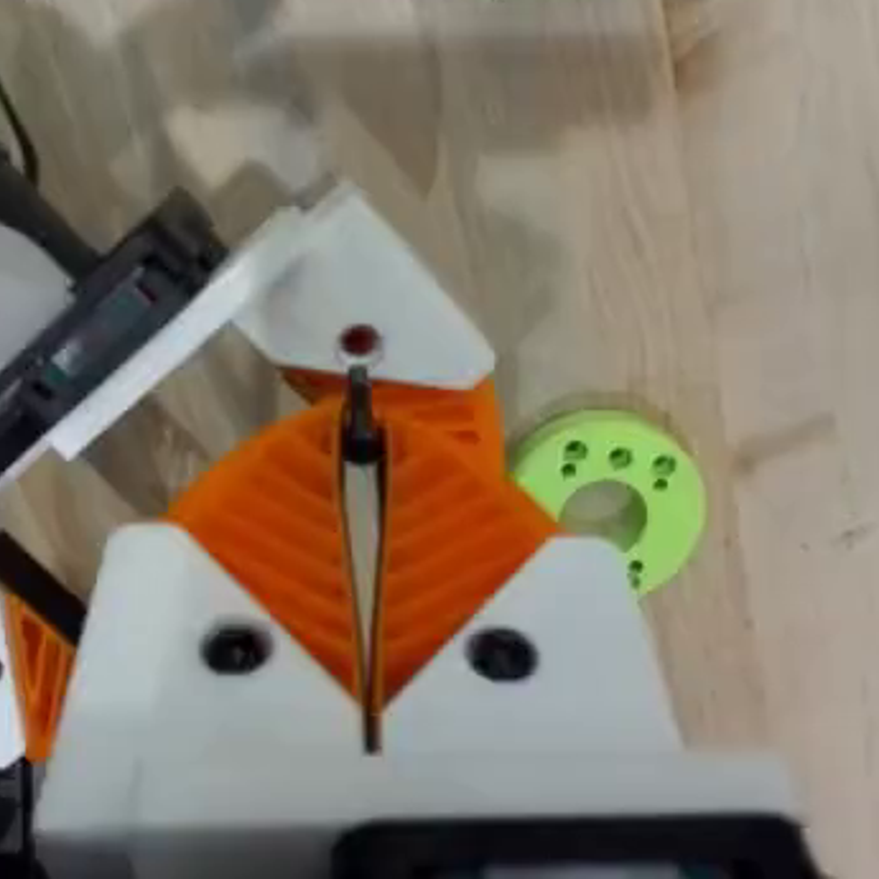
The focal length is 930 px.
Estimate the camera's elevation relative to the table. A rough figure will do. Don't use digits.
thirty-nine centimetres
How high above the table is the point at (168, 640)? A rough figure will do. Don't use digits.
twenty-nine centimetres
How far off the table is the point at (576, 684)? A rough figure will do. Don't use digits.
thirty centimetres
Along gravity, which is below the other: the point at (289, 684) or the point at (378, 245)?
the point at (378, 245)
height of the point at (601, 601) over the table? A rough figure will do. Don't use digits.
twenty-eight centimetres
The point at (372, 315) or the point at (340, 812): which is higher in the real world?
the point at (340, 812)
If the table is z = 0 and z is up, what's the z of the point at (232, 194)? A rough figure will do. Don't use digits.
zero centimetres
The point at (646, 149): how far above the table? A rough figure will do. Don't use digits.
zero centimetres
